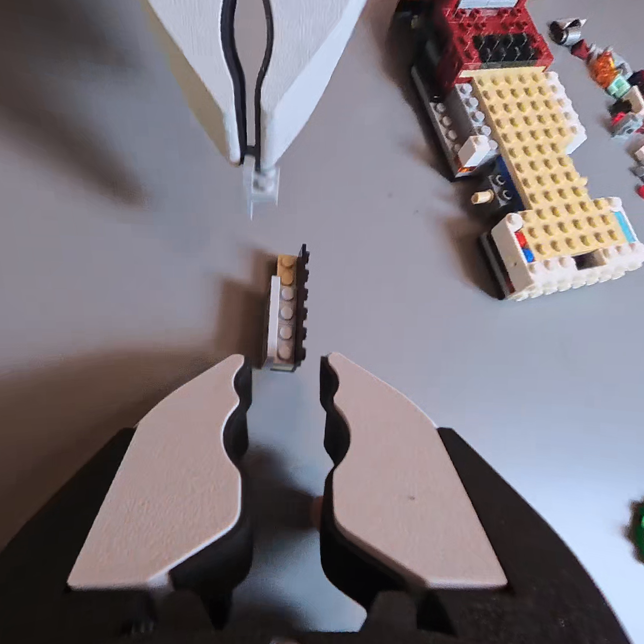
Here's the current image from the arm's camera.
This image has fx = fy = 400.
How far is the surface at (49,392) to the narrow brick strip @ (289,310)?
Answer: Around 9.2 centimetres.
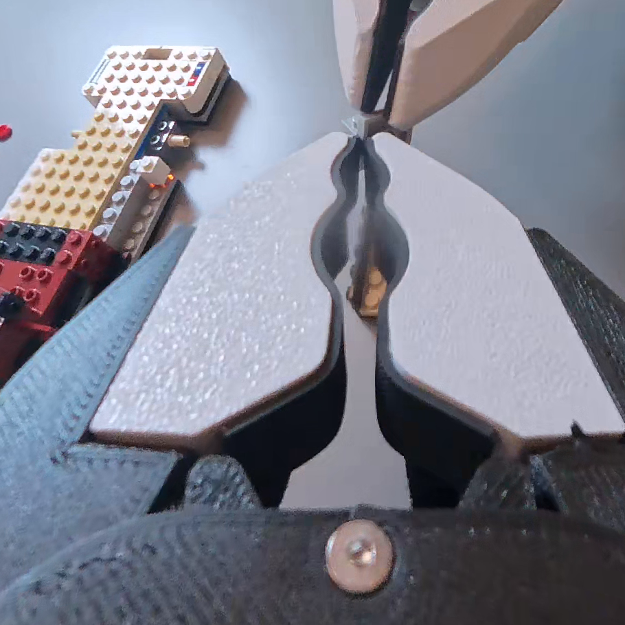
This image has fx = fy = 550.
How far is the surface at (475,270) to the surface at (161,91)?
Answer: Around 21.2 centimetres.
